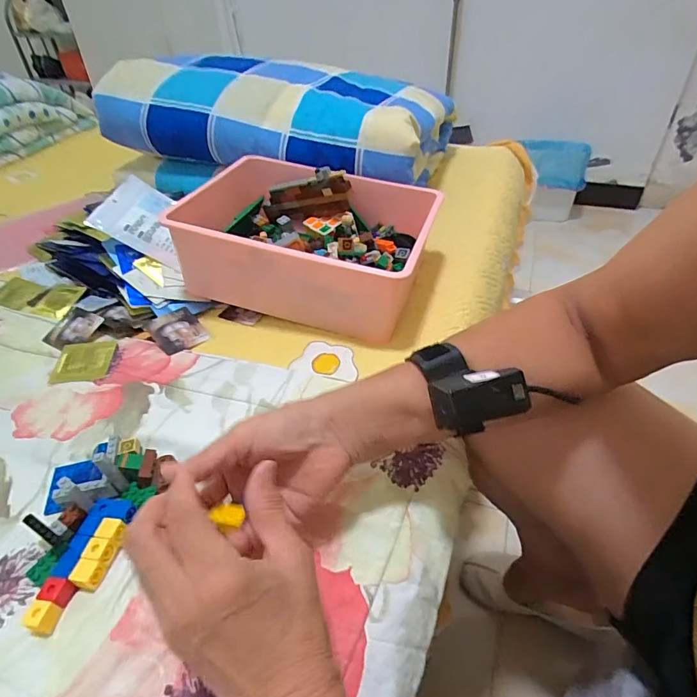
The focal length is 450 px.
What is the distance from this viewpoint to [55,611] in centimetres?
32.3

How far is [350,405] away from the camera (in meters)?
0.328

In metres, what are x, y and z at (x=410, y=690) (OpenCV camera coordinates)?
(0.041, 0.226, 0.297)

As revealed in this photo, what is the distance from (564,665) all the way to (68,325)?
2.839 feet

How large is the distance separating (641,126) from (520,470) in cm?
180.3

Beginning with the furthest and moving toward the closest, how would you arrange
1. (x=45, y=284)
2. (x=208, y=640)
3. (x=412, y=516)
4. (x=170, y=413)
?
(x=45, y=284) → (x=170, y=413) → (x=412, y=516) → (x=208, y=640)

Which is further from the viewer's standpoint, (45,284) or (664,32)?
(664,32)

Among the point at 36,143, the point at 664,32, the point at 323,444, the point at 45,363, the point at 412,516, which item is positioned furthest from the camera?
the point at 664,32

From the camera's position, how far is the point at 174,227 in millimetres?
523

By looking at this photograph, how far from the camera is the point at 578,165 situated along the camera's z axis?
164.6 cm

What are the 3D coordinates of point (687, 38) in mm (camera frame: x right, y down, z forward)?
(1135, -1037, 1506)

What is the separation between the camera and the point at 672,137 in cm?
168.2

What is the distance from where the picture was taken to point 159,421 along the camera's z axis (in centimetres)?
45.7

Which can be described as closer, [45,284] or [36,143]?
[45,284]

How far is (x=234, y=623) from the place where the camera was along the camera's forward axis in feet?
0.725

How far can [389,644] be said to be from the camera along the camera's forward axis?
30.5cm

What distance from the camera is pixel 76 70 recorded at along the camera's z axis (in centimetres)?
217.2

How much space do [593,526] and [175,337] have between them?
488mm

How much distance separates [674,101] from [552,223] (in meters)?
0.572

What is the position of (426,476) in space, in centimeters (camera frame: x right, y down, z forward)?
(6.9, 11.4, 39.8)

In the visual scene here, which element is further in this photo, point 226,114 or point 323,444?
point 226,114

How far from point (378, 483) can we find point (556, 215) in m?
1.675

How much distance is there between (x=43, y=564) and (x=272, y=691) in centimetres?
24.5
